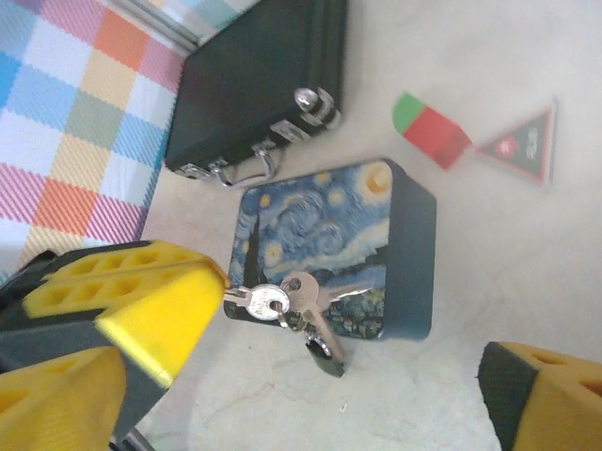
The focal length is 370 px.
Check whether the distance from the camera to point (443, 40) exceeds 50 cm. No
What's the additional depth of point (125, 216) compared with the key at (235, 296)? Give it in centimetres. 61.6 cm
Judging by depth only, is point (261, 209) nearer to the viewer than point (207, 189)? Yes
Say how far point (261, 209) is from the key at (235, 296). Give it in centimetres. 21.4 cm
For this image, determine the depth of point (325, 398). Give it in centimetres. 33.4 cm
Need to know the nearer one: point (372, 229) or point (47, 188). Point (372, 229)
